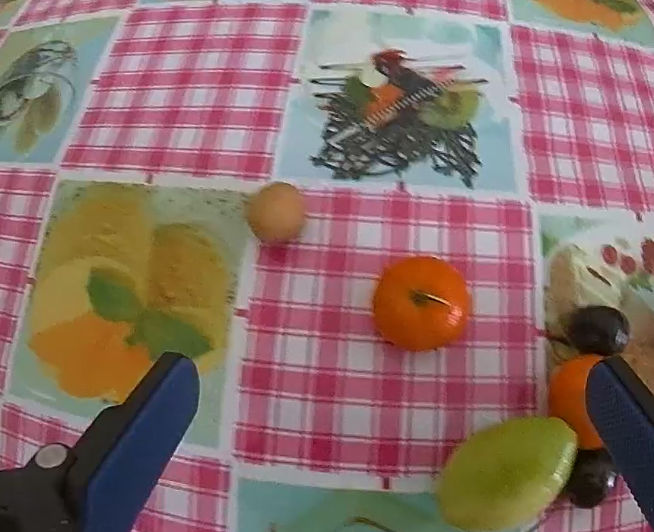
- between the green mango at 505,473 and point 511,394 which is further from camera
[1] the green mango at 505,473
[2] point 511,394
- 2
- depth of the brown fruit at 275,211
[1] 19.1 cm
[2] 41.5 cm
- 1
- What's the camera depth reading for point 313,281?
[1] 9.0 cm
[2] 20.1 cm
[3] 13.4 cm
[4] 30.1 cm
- 2
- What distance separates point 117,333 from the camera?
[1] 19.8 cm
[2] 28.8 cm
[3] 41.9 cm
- 1
